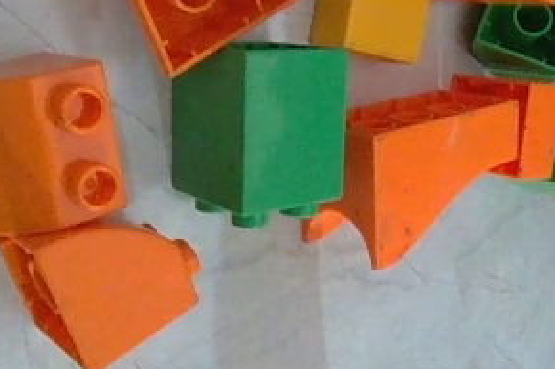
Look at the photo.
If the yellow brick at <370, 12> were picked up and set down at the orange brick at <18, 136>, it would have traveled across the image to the left.
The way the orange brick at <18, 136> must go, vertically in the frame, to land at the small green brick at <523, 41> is up.
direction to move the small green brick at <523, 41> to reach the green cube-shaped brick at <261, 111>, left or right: left
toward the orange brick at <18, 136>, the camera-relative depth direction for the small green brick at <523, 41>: closer
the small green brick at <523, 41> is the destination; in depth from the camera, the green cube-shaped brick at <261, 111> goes farther
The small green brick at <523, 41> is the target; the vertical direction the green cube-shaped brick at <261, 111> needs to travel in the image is up.
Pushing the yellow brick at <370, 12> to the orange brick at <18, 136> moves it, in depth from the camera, closer
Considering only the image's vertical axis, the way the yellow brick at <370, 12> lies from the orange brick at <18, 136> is up.
